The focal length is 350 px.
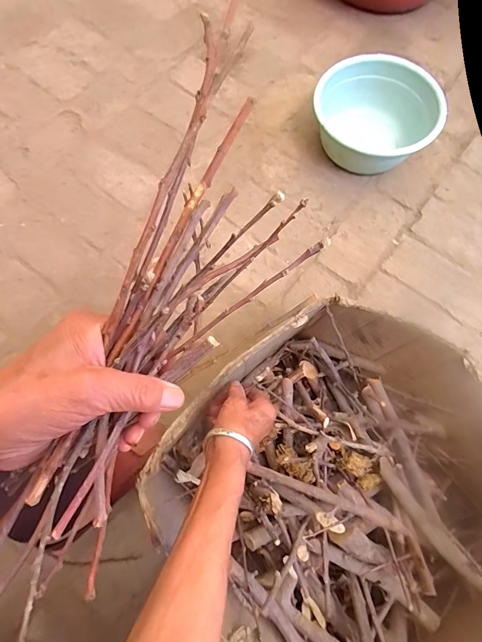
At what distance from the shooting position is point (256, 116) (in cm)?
85.6

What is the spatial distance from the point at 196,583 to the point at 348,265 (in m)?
0.63

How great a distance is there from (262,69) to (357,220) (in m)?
0.49

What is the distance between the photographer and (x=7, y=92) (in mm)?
886

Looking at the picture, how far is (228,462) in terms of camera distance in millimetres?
348

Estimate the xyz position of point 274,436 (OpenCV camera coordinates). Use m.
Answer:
(0.050, 0.170, 0.515)

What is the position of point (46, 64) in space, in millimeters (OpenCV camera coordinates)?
(-519, -685, 931)

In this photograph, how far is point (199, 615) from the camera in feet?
0.83

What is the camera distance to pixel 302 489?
43.9 centimetres

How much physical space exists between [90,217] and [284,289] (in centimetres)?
47.1

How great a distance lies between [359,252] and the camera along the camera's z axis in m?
0.75

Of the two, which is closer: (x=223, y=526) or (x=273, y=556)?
(x=223, y=526)

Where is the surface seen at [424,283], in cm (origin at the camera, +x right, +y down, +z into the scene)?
(38.4, -7.9, 73.1)

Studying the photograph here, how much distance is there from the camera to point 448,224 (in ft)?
2.51

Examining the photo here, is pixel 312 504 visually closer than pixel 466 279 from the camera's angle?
Yes

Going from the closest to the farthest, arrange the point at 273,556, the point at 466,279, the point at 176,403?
the point at 176,403 → the point at 273,556 → the point at 466,279

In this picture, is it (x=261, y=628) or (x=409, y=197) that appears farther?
(x=409, y=197)

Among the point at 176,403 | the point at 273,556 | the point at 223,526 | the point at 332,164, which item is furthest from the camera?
the point at 332,164

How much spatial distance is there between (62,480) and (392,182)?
850mm

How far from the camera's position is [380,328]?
19.25 inches

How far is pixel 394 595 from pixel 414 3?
1304 millimetres

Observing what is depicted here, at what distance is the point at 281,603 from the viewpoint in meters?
0.43

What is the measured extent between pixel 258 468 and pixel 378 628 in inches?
10.67
